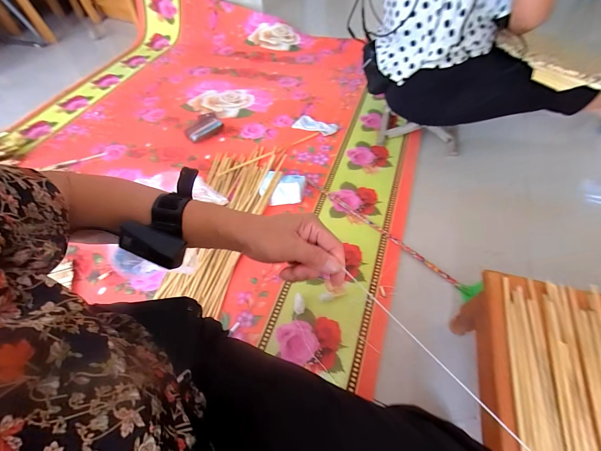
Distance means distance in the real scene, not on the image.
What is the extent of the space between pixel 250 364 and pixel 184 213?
0.20m

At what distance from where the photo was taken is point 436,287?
0.73 meters

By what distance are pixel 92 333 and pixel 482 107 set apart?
1.08 metres

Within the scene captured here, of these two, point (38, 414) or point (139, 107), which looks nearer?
point (38, 414)

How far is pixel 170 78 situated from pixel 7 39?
50.21 inches

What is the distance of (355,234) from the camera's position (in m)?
0.83

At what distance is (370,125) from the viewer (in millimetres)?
1141

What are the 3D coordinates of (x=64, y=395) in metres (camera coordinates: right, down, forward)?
(-0.135, 0.097, 0.157)

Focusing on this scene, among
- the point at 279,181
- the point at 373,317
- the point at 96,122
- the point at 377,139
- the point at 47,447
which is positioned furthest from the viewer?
the point at 96,122

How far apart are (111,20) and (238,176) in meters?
1.72

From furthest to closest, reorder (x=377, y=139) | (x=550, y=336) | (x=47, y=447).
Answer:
(x=377, y=139) > (x=550, y=336) > (x=47, y=447)

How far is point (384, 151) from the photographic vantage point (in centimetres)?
103.9

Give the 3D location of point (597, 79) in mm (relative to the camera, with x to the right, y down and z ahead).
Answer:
(706, -348, 649)

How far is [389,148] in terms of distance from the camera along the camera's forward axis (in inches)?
42.19

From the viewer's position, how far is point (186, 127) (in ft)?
3.83

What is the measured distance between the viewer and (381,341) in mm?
647

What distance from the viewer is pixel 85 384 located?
166 mm

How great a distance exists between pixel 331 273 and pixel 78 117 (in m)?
1.52

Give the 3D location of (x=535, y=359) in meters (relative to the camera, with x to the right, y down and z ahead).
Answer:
(0.353, 0.201, 0.410)

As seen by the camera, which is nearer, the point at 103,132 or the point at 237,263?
the point at 237,263

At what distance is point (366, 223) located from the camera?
85.5cm

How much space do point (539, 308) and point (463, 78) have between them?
656 mm

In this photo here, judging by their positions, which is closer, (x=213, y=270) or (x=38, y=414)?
(x=38, y=414)
